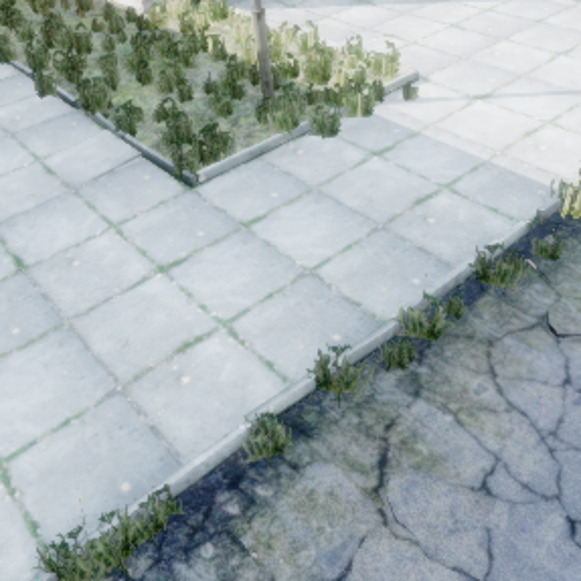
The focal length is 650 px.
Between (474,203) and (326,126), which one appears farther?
(326,126)

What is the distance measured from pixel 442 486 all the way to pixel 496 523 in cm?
37

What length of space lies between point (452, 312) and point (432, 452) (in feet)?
4.51

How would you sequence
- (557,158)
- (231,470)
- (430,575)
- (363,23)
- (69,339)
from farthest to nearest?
(363,23) > (557,158) > (69,339) > (231,470) > (430,575)

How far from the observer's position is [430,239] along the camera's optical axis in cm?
639

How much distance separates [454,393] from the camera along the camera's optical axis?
503 cm

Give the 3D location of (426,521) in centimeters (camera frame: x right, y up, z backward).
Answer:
(83, -140, -430)

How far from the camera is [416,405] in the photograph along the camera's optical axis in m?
4.97

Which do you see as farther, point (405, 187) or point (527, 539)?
point (405, 187)

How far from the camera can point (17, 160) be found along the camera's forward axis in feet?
26.3

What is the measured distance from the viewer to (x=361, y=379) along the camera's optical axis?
517cm

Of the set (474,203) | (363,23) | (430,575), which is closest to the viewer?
(430,575)

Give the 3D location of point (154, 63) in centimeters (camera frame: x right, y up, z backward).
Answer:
(-223, 374, -1014)

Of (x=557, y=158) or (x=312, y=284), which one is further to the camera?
(x=557, y=158)

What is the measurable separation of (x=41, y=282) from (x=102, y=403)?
1740mm

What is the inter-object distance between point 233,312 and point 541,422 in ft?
8.44

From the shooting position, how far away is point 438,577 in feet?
13.3

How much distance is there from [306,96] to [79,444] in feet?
18.2

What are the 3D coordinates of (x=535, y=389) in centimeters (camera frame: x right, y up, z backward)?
(181, -70, -502)

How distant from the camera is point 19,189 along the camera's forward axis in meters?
7.50

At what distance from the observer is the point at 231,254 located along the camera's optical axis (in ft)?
20.9

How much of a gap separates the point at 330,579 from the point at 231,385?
1612 millimetres

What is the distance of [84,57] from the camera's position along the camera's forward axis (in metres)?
10.5
